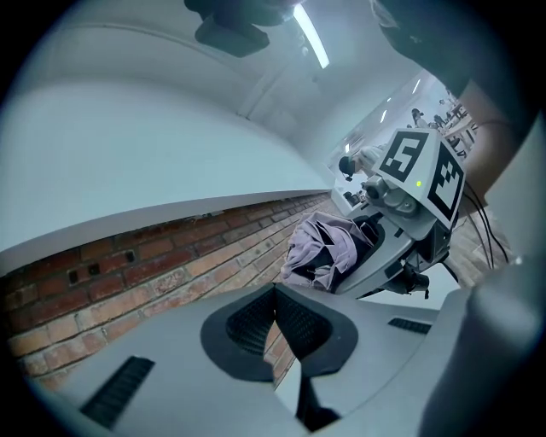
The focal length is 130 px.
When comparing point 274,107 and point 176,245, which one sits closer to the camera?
point 176,245

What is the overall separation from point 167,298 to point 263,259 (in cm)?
39.3

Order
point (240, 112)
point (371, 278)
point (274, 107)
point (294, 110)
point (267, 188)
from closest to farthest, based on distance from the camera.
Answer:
point (371, 278), point (267, 188), point (240, 112), point (274, 107), point (294, 110)

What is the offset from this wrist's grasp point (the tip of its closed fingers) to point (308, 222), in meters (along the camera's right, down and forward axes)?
(0.031, -0.050, 0.024)

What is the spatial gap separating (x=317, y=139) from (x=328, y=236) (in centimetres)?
312.9

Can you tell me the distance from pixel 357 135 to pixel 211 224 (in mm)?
6772

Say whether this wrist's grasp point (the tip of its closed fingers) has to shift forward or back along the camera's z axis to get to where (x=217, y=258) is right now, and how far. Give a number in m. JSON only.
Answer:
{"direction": "forward", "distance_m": 0.322}

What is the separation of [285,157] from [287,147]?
2.791ft

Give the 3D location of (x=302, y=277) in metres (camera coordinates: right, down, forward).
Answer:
(0.032, 0.061, 0.127)

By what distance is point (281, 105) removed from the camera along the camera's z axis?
188.6cm

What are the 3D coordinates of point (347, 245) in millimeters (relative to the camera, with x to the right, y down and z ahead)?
(77, 27, 119)

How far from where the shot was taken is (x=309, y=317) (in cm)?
6.1

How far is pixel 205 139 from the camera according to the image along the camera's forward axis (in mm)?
570

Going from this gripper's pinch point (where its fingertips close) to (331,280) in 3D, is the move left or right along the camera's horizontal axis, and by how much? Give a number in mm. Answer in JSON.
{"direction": "right", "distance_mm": 53}

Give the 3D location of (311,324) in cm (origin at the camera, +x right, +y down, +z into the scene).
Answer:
(2.2, 6.0, 5.9)

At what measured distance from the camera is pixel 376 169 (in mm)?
122

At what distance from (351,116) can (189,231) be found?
130.89 inches

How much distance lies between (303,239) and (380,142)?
275.67 inches

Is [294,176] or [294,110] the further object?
[294,110]

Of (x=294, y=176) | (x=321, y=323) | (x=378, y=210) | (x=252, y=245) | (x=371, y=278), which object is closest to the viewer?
(x=321, y=323)

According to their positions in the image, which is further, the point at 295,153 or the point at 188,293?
the point at 295,153

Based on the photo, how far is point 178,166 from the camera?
370mm

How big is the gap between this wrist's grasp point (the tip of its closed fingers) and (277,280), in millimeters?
487

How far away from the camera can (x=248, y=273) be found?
478 millimetres

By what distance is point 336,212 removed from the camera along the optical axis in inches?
85.08

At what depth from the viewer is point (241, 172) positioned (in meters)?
0.600

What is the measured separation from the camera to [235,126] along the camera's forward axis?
39.59 inches
